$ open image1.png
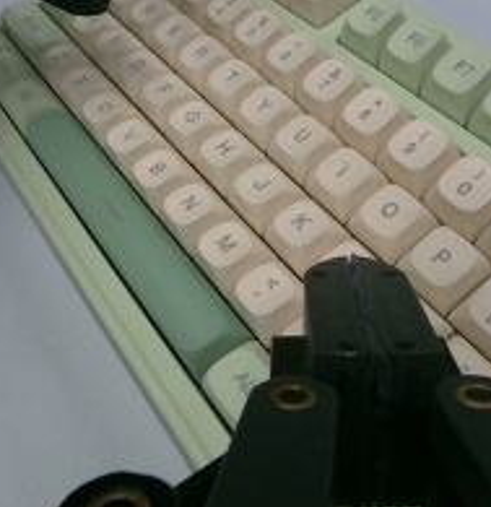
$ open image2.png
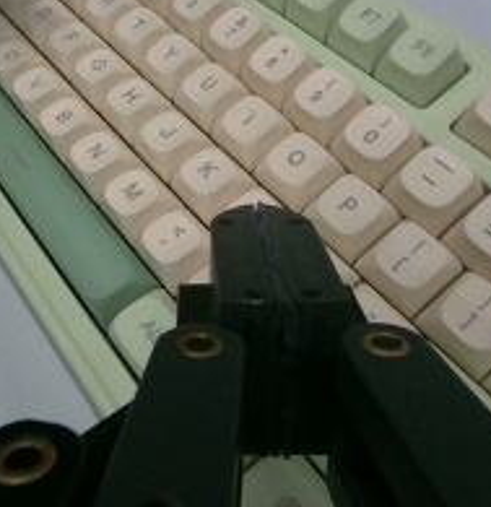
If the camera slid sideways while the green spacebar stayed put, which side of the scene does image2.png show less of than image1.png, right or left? left
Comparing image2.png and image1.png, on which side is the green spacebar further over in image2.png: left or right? left
